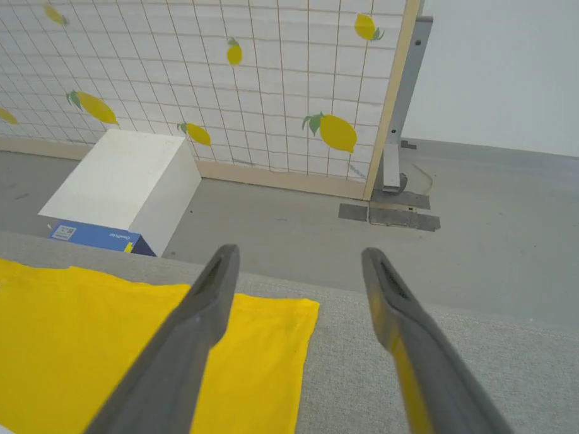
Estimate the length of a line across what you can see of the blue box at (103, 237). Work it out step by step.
Physical size ≈ 19.0 cm
Opposite edges: (53, 228), (148, 245)
Size in pixels = √((148 − 53)² + (245 − 228)²) = 97 px
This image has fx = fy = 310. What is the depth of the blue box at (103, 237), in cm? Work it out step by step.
Depth = focal length × physical size ÷ size in pixels = 310 × 19.0 ÷ 97 = 60.7 cm
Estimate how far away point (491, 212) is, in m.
0.785
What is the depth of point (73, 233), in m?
0.613
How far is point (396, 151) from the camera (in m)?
0.818
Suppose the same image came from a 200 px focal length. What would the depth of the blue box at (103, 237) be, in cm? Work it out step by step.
Depth = focal length × physical size ÷ size in pixels = 200 × 19.0 ÷ 97 = 39.2 cm
